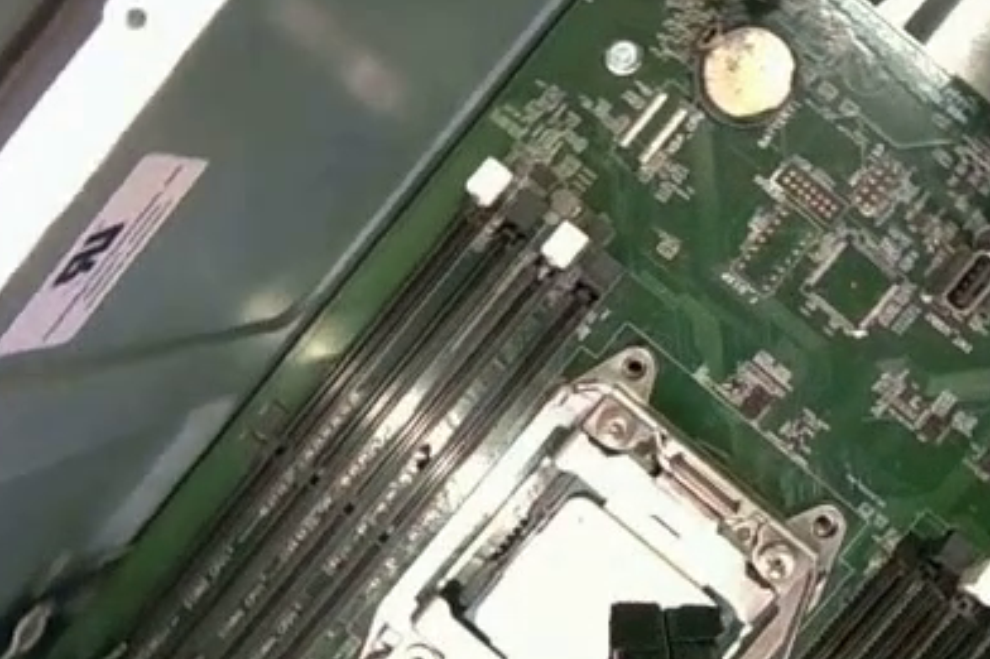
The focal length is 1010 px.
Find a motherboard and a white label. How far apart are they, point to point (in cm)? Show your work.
Motherboard: pixel (741, 326), depth ≈ 22.6 cm
White label: pixel (107, 251), depth ≈ 11.9 cm
Difference across the image ≈ 9.2 cm
Depth difference = 22.6 − 11.9 = 10.7 cm
Straight-line distance = √(difference across the image² + depth difference²) = √(9.2² + 10.7²) = 14.1 cm
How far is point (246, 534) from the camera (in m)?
0.229
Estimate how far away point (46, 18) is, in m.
0.078
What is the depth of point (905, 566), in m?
0.222
